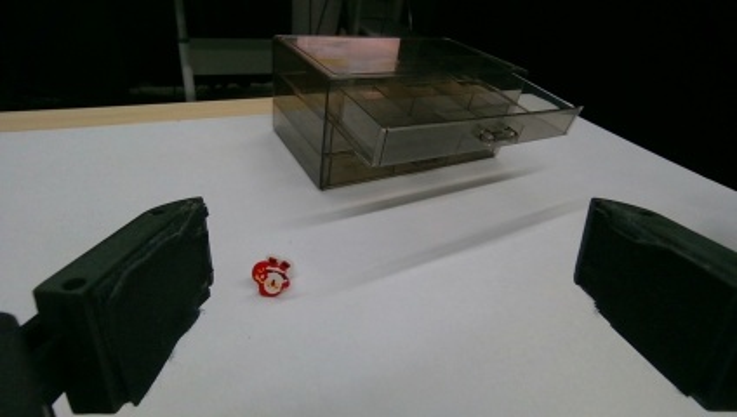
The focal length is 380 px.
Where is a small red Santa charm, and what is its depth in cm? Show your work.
Pixel: (270, 273)
Endpoints: (271, 256), (271, 296)
Size in pixels = 296 - 256 = 40 px
Actual size ≈ 2.7 cm
Distance = focal length × actual size / size in pixels = 380 × 2.7 / 40 = 25.6 cm
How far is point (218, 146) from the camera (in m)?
0.39
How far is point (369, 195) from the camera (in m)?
0.35
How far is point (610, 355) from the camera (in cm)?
24.8
